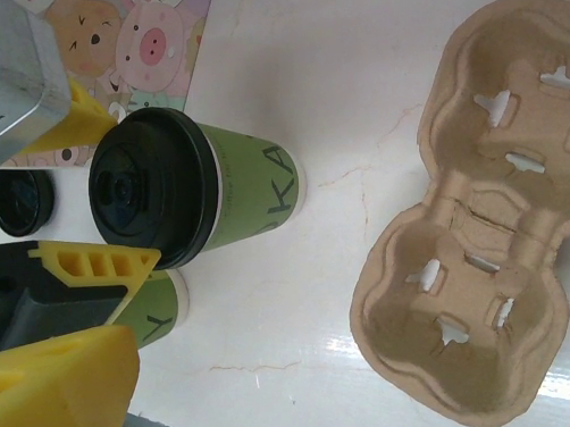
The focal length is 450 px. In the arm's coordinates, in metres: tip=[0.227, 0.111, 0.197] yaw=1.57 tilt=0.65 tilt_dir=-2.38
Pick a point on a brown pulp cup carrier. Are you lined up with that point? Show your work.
Brown pulp cup carrier: pixel (533, 164)
Going straight down, the gripper lands at: (492, 254)
Offset right in the picture ≈ 0.014 m
Offset up in the picture ≈ 0.046 m
Picture right, in the arm's axes = (cos(yaw), sin(yaw)) = (cos(1.57), sin(1.57)) = (0.001, 1.000)
Picture up, in the arm's axes = (-sin(yaw), cos(yaw)) = (-1.000, 0.001)
Move = offset right * picture right + offset up * picture up = 0.014 * (0.001, 1.000) + 0.046 * (-1.000, 0.001) = (-0.046, 0.014) m
Goal = tip + move = (0.227, 0.111) + (-0.046, 0.014) = (0.181, 0.125) m
Distance to move = sqrt((-0.046)^2 + 0.014^2) = 0.048 m
Lined up (within 0.02 m)? 0.048 >= 0.02, so no
